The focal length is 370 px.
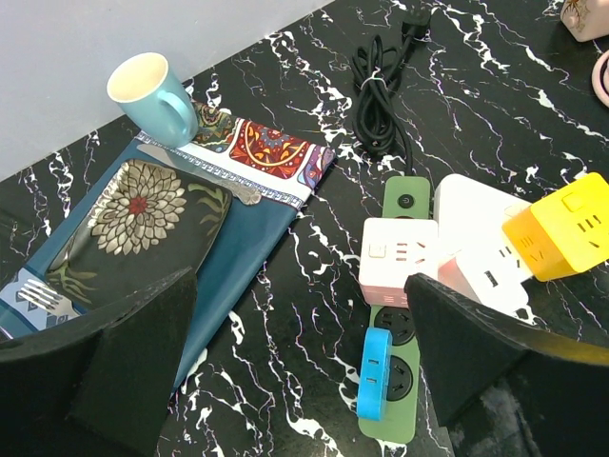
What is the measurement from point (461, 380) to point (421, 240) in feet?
0.66

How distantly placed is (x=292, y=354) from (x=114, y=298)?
0.22 metres

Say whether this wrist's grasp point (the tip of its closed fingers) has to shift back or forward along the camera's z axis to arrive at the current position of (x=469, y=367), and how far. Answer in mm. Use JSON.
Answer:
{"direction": "back", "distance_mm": 55}

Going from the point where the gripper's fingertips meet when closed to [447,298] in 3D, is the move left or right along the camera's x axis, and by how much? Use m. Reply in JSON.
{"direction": "right", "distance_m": 0.045}

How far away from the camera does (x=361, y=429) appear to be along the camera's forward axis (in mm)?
301

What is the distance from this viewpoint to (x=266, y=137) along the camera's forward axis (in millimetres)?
478

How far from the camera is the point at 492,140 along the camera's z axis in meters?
0.42

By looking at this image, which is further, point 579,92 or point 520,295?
point 579,92

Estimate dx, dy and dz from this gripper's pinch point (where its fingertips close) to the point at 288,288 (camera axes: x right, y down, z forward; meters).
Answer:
(-0.016, 0.041, 0.249)

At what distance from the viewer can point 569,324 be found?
322 mm

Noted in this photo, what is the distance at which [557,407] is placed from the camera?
63 mm

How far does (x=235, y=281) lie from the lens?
1.322 feet

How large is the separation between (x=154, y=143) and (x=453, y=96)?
41.1cm

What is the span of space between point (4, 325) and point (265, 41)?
1.765ft

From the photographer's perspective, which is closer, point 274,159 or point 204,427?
point 204,427

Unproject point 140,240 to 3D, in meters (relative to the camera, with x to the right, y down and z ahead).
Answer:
(-0.205, 0.010, 0.459)

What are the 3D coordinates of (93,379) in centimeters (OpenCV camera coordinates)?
(-4.5, 3.1, 7.7)

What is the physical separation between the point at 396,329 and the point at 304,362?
0.10m

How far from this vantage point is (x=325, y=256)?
403mm

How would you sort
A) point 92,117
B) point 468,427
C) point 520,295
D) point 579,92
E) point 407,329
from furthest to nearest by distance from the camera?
point 92,117 → point 579,92 → point 407,329 → point 520,295 → point 468,427

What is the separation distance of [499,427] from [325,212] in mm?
353

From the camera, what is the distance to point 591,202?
0.888ft

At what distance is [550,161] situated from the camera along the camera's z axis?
1.277 feet

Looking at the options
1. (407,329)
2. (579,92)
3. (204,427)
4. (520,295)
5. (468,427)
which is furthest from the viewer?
(579,92)

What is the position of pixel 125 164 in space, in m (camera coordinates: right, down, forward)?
(-0.243, -0.091, 0.497)

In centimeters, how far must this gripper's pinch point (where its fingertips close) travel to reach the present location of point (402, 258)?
16.0

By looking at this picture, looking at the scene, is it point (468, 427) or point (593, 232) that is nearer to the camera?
point (468, 427)
